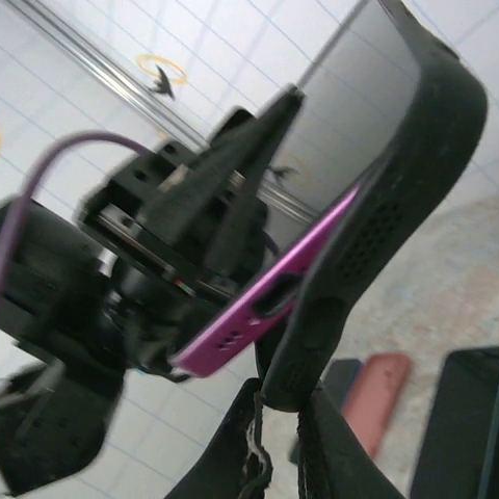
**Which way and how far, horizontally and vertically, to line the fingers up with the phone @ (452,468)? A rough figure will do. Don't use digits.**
fourteen centimetres right, twenty-three centimetres down

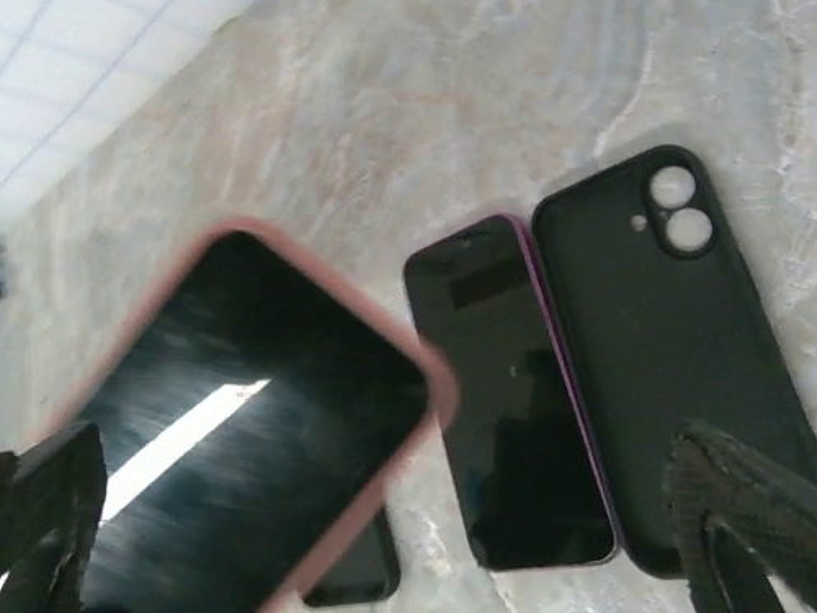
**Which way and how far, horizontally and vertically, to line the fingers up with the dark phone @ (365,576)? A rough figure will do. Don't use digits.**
one centimetre left, twenty-three centimetres down

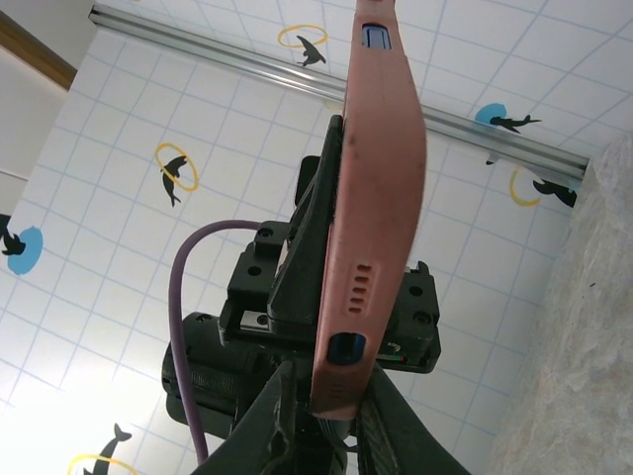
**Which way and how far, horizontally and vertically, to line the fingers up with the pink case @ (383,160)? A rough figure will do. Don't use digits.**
one centimetre right, six centimetres up

